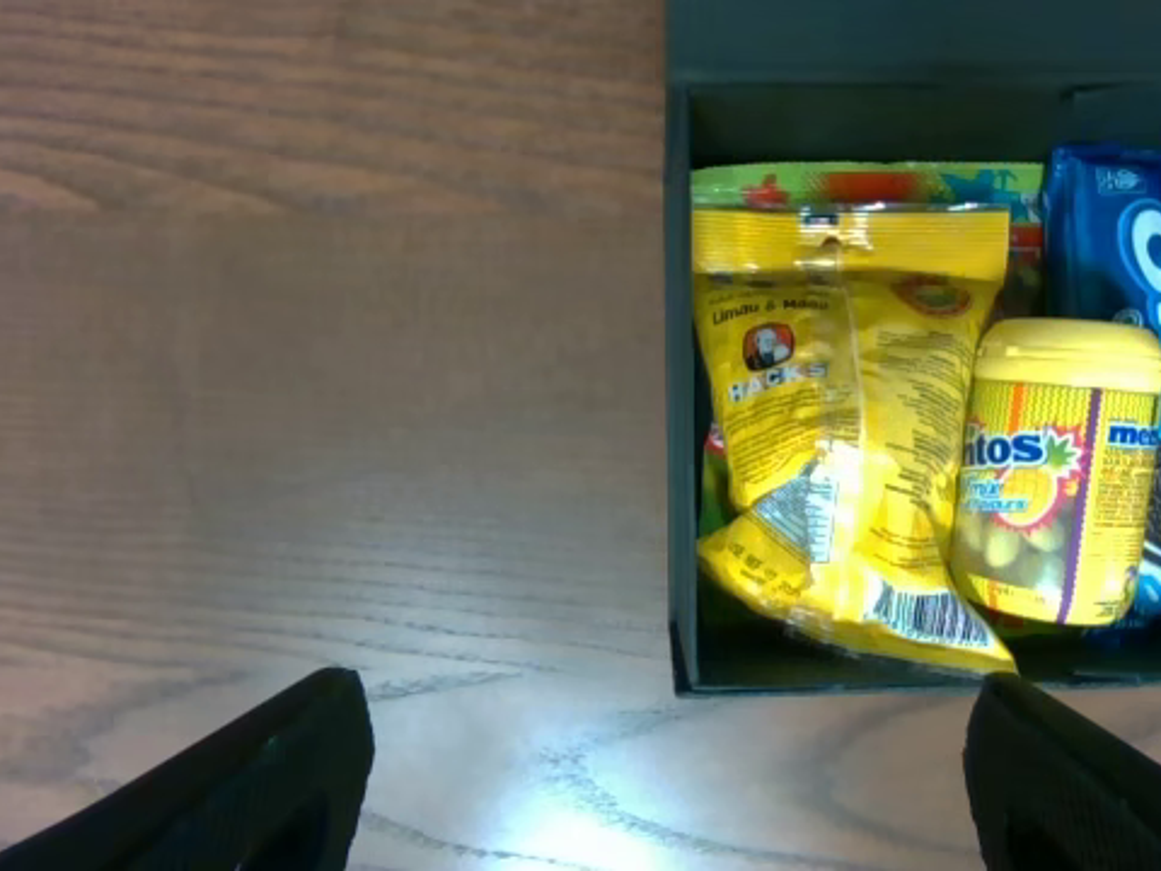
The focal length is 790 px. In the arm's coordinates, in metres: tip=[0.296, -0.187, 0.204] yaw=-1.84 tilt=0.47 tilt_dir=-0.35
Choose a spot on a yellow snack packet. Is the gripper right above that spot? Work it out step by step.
Yellow snack packet: at (845, 293)
Spot straight below the gripper: (636, 528)
Gap right in the picture: about 0.068 m
Gap up in the picture: about 0.084 m
Picture right, in the arm's axes = (cos(yaw), sin(yaw)) = (cos(-1.84), sin(-1.84)) = (-0.266, -0.964)
Picture up, in the arm's axes = (-sin(yaw), cos(yaw)) = (0.964, -0.266)
Move = gap right * picture right + gap up * picture up = 0.068 * (-0.266, -0.964) + 0.084 * (0.964, -0.266) = (0.063, -0.088) m
Target = tip + move = (0.296, -0.187) + (0.063, -0.088) = (0.359, -0.275) m
Length of the move = sqrt(0.063^2 + (-0.088)^2) = 0.108 m
Lined up (within 0.02 m)? 0.108 >= 0.02, so no
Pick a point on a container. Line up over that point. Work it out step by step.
Container: at (1060, 436)
Spot straight below the gripper: (636, 528)
Gap right in the picture: about 0.125 m
Gap up in the picture: about 0.037 m
Picture right, in the arm's axes = (cos(yaw), sin(yaw)) = (cos(-1.84), sin(-1.84)) = (-0.266, -0.964)
Picture up, in the arm's axes = (-sin(yaw), cos(yaw)) = (0.964, -0.266)
Move = gap right * picture right + gap up * picture up = 0.125 * (-0.266, -0.964) + 0.037 * (0.964, -0.266) = (0.002, -0.130) m
Target = tip + move = (0.296, -0.187) + (0.002, -0.130) = (0.298, -0.317) m
Length of the move = sqrt(0.002^2 + (-0.130)^2) = 0.130 m
Lined up already (within 0.02 m)? 0.130 >= 0.02, so no
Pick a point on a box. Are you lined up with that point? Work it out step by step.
Box: at (857, 81)
Spot straight below the gripper: (636, 528)
Gap right in the picture: about 0.062 m
Gap up in the picture: about 0.140 m
Picture right, in the arm's axes = (cos(yaw), sin(yaw)) = (cos(-1.84), sin(-1.84)) = (-0.266, -0.964)
Picture up, in the arm's axes = (-sin(yaw), cos(yaw)) = (0.964, -0.266)
Move = gap right * picture right + gap up * picture up = 0.062 * (-0.266, -0.964) + 0.140 * (0.964, -0.266) = (0.118, -0.097) m
Target = tip + move = (0.296, -0.187) + (0.118, -0.097) = (0.414, -0.284) m
Length of the move = sqrt(0.118^2 + (-0.097)^2) = 0.153 m
Lined up (within 0.02 m)? 0.153 >= 0.02, so no
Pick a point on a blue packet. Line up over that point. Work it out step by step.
Blue packet: at (1116, 267)
Spot straight below the gripper: (636, 528)
Gap right in the picture: about 0.164 m
Gap up in the picture: about 0.096 m
Picture right, in the arm's axes = (cos(yaw), sin(yaw)) = (cos(-1.84), sin(-1.84)) = (-0.266, -0.964)
Picture up, in the arm's axes = (-sin(yaw), cos(yaw)) = (0.964, -0.266)
Move = gap right * picture right + gap up * picture up = 0.164 * (-0.266, -0.964) + 0.096 * (0.964, -0.266) = (0.049, -0.184) m
Target = tip + move = (0.296, -0.187) + (0.049, -0.184) = (0.345, -0.371) m
Length of the move = sqrt(0.049^2 + (-0.184)^2) = 0.190 m
Lined up already (within 0.02 m)? 0.190 >= 0.02, so no
